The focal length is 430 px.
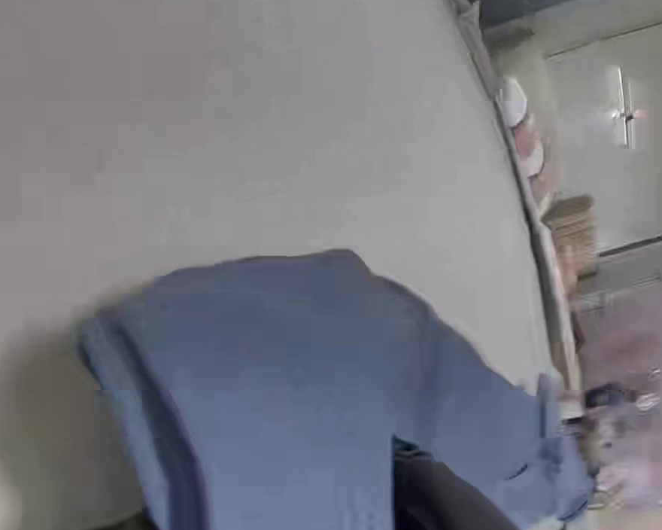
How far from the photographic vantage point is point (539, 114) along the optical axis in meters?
3.120

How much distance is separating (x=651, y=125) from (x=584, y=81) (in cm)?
103.4

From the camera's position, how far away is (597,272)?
18.838 ft

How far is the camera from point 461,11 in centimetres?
107.8

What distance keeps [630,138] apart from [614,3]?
5.178 ft

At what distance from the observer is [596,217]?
454.9 centimetres

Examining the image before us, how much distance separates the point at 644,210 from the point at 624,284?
2.143m

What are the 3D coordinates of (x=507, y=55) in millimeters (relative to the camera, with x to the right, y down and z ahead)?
(1289, -1519, 2701)

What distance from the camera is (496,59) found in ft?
8.974

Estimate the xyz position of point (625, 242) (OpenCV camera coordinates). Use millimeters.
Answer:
(4054, -274, 4993)

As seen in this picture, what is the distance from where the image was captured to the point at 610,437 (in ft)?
20.683

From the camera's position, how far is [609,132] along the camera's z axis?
3435 millimetres

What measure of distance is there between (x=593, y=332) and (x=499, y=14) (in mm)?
6100

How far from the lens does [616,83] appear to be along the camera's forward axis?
2.948 meters

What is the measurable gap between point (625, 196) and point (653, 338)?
3.152 meters

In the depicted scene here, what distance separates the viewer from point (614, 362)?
6231mm

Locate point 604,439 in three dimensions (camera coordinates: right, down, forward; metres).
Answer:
(4.963, 3.244, 6.390)

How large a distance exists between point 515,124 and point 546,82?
591mm
